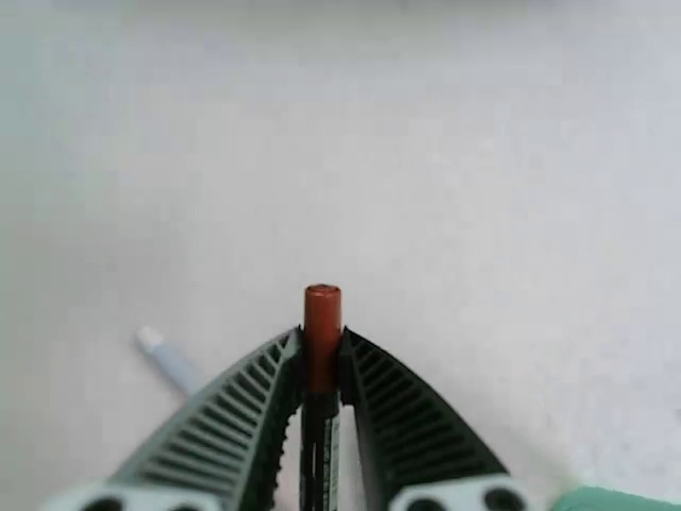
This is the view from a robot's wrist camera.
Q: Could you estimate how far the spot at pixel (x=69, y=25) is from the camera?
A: about 0.32 m
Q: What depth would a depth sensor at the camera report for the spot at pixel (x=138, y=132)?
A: about 0.31 m
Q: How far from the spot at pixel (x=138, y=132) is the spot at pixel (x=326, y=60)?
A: about 0.13 m
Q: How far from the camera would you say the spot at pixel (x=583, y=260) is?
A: about 0.28 m
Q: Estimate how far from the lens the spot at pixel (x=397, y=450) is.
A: about 0.09 m
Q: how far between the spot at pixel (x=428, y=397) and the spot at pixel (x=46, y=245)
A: about 0.28 m
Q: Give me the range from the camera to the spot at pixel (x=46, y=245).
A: about 0.30 m
